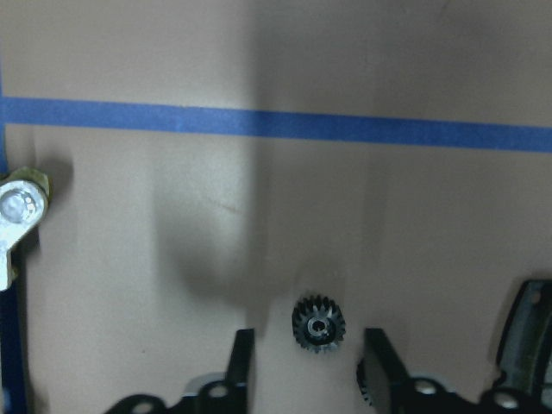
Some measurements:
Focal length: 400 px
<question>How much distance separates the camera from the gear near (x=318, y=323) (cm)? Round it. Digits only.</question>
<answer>17</answer>
